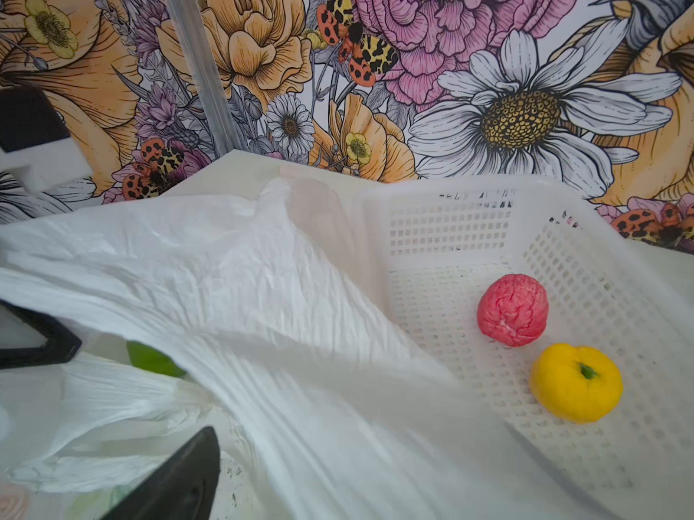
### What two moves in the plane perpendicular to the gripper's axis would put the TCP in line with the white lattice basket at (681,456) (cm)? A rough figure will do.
It's 25 cm to the right and 13 cm down in the gripper's frame.

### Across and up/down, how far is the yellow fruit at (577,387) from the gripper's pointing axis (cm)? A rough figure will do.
To line the gripper up with the yellow fruit at (577,387) in its own frame, it should move 19 cm to the right and 10 cm down.

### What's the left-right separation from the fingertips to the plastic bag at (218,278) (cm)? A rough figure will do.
That's 7 cm to the left.

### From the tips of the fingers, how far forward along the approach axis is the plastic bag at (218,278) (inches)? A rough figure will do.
Approx. 3 in.

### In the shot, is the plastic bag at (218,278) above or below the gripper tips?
In the shot, the plastic bag at (218,278) is above the gripper tips.

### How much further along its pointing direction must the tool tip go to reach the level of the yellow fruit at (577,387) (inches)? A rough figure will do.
4 in.

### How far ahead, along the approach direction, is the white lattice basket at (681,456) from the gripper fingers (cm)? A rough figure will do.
Roughly 8 cm ahead of the tips.

